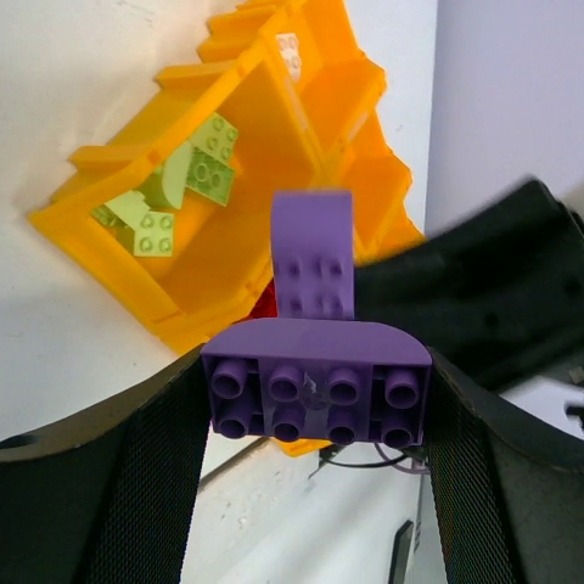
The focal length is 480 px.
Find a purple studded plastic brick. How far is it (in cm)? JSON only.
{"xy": [342, 382], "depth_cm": 12.2}
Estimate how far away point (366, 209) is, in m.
0.52
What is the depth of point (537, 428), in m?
0.08
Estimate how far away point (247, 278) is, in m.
0.34
